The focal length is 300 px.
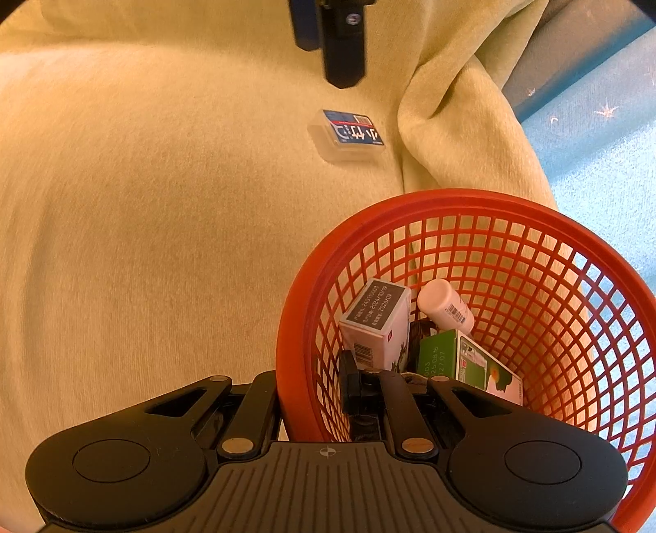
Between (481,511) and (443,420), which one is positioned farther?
(443,420)

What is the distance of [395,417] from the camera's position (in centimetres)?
6.9

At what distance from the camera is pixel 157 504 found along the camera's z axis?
43 mm

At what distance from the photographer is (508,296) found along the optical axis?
0.196 metres

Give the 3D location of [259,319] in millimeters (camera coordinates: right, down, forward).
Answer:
(-22, 7, 240)

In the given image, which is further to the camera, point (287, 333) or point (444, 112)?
point (444, 112)

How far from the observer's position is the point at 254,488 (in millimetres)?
49

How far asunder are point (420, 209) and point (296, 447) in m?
0.147

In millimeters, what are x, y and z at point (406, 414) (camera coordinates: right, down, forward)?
(30, 27, 70)

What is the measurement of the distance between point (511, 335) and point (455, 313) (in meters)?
0.077

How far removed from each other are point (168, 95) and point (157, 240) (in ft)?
0.561

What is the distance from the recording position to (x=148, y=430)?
0.064m

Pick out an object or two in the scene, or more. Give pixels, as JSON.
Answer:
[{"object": "grey-topped box", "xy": [374, 315]}, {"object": "green carton", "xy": [463, 361]}, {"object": "white bottle", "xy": [444, 304]}]

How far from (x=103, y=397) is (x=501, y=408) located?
22.7cm

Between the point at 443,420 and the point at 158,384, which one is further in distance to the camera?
the point at 158,384

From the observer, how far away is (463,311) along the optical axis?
191mm

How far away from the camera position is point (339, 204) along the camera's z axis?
0.291 metres

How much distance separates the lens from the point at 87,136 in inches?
8.03
